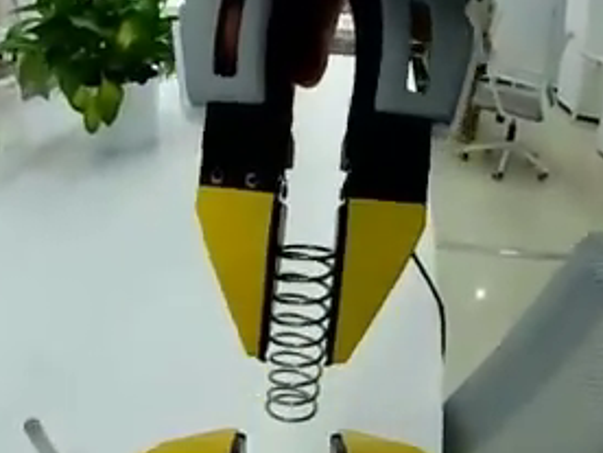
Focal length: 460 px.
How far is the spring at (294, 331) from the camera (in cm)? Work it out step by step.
Physical span ≈ 1.7 cm
Edges: (268, 330), (329, 334)
Span in pixels = √((329 - 268)² + (334 - 330)²) = 61 px
Distance = focal length × physical span / span in pixels = 460 × 1.7 / 61 = 12.8 cm
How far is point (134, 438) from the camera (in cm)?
28.1
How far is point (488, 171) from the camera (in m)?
2.846
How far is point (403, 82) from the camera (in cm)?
11.5
